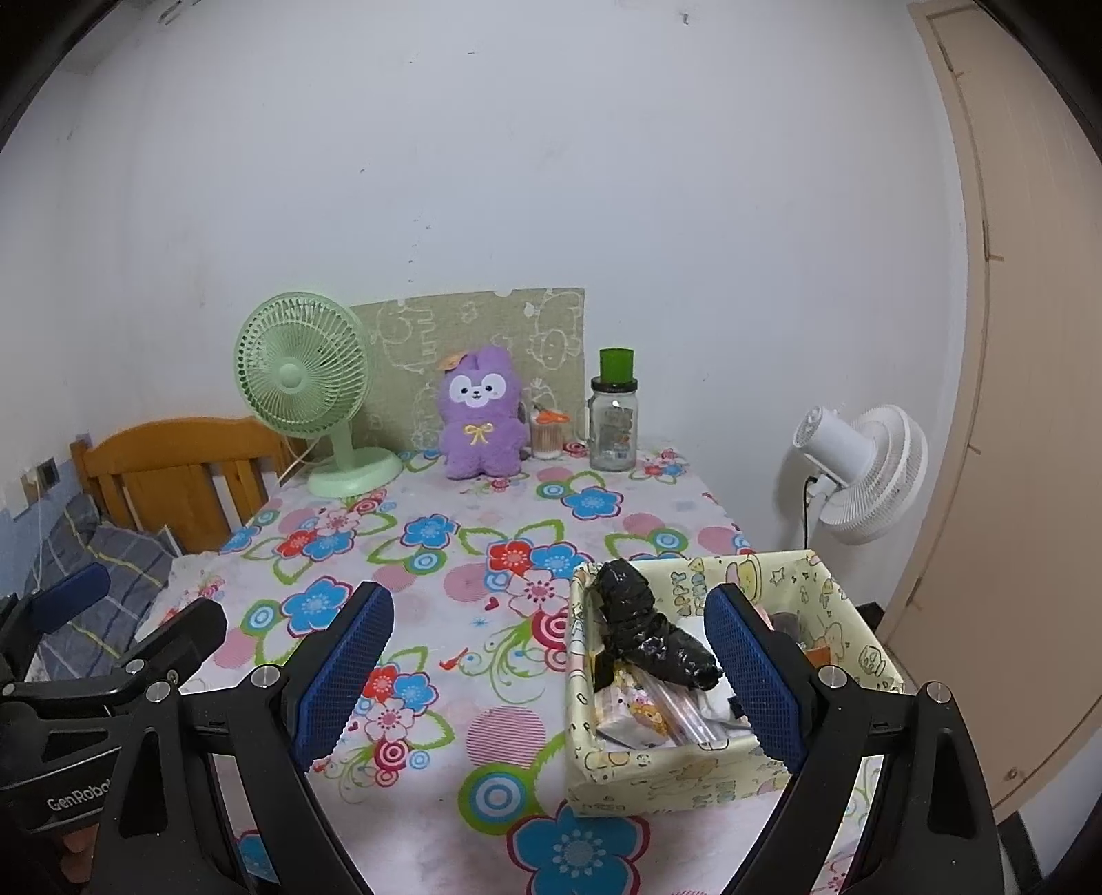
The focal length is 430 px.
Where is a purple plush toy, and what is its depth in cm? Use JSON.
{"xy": [483, 436], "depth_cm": 63.9}
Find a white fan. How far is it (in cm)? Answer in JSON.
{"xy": [870, 461], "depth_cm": 61.7}
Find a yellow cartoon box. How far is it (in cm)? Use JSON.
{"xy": [606, 781], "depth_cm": 15.0}
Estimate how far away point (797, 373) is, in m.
0.752
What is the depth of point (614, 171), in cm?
59.4
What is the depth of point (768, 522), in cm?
89.2
